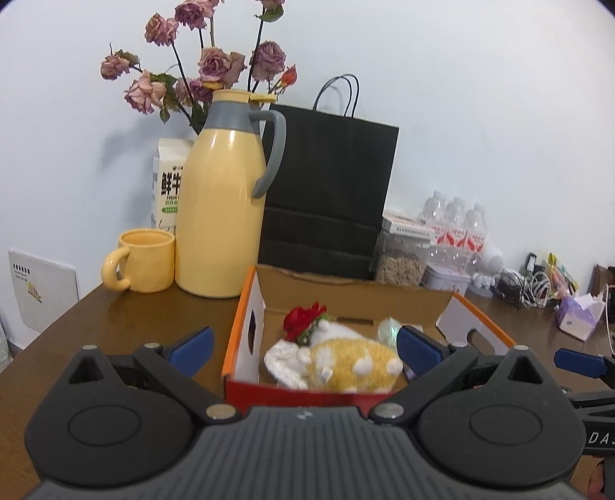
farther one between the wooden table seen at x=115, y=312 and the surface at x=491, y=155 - the surface at x=491, y=155
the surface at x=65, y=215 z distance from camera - 615 millimeters
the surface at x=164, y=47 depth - 500 millimeters
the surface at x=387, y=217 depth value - 534 millimeters
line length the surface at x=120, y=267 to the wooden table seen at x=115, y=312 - 81 millimeters
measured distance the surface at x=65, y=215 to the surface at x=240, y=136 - 661 millimeters
